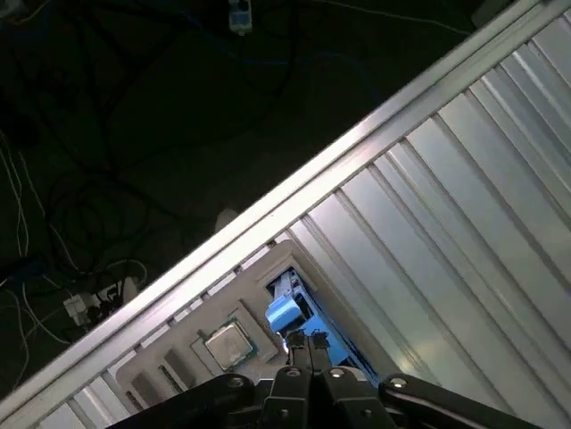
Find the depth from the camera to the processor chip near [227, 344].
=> 31 centimetres
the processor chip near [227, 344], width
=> 3 centimetres
